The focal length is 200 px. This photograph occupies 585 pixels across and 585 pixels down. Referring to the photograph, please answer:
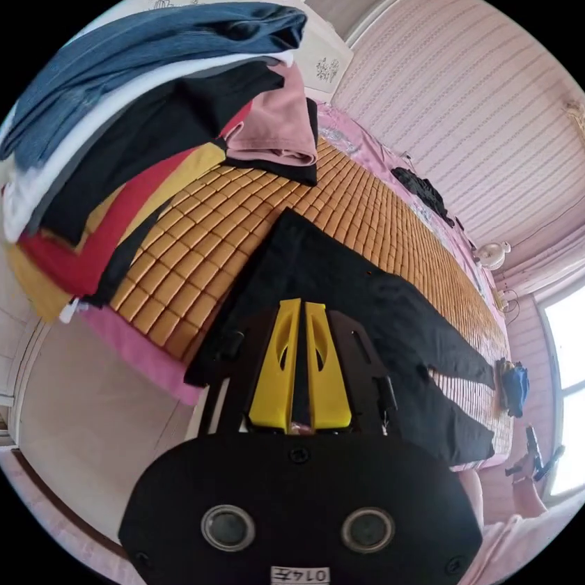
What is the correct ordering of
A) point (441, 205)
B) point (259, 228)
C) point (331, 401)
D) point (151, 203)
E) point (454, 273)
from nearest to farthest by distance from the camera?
point (331, 401) → point (151, 203) → point (259, 228) → point (454, 273) → point (441, 205)

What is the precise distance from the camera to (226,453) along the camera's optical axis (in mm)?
44

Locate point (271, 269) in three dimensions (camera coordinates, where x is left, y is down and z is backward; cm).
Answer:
(3.0, -3.4, -28.5)

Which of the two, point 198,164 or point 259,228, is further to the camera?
point 259,228

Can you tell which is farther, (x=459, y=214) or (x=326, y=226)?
(x=459, y=214)

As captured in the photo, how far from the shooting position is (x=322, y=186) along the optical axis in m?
0.47

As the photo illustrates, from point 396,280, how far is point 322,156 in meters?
0.49

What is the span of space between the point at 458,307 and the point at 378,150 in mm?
1159

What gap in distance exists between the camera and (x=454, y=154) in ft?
3.71

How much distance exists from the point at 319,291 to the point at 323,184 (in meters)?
0.33

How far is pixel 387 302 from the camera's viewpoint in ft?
1.17

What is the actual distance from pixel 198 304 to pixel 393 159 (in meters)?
1.63

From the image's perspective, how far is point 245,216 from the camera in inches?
12.51

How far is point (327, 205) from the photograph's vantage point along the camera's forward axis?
0.44 meters

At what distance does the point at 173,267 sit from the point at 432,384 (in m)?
0.50

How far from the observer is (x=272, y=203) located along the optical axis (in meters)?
0.36

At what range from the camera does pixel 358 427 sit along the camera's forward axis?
0.05m

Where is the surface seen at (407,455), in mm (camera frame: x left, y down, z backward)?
(-34, 49, -39)

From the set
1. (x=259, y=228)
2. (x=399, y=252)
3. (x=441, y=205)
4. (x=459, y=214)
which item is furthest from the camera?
(x=459, y=214)

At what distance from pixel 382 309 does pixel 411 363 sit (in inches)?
4.66

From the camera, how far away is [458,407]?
0.35 metres

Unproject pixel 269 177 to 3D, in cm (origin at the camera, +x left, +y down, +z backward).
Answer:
(5.3, -25.3, -39.3)

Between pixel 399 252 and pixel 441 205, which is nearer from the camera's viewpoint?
pixel 399 252
